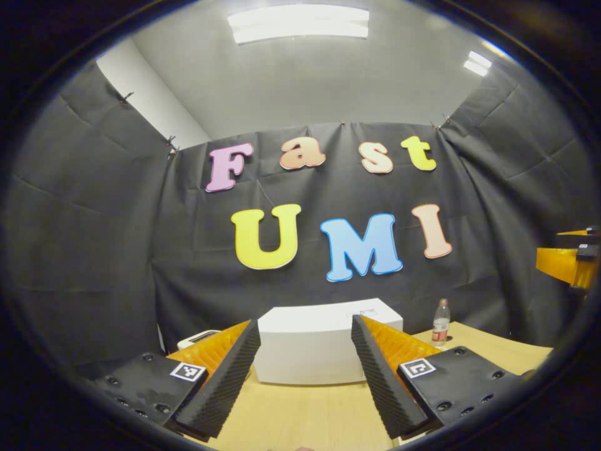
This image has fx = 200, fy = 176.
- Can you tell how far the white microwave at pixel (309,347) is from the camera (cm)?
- 46.9 cm.
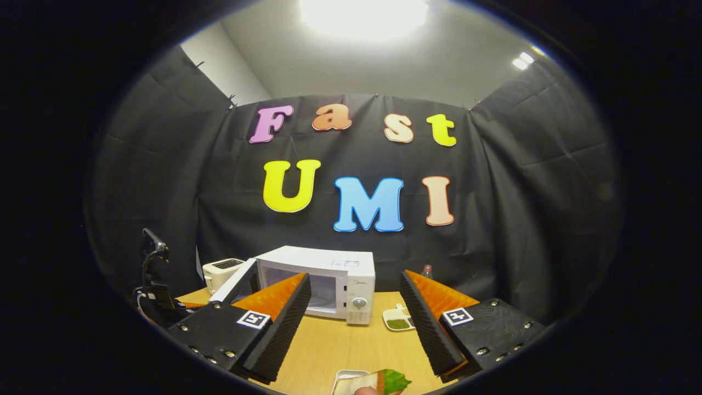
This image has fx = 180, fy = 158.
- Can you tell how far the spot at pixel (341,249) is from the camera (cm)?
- 81.1 cm.
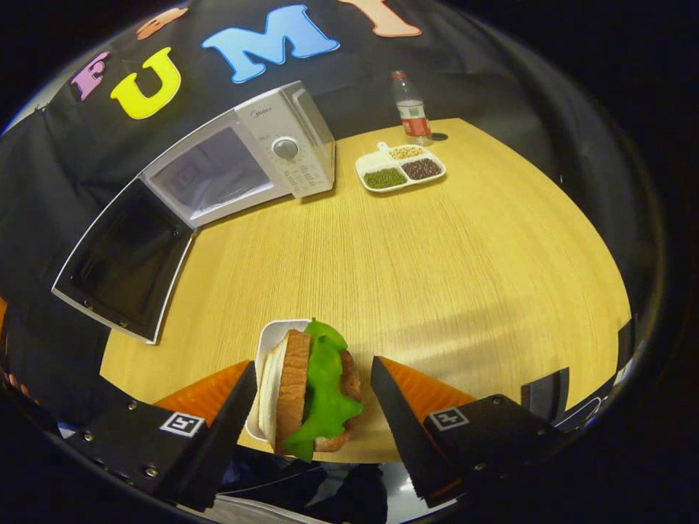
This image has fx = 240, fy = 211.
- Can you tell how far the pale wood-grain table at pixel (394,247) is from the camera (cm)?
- 31.1 cm.
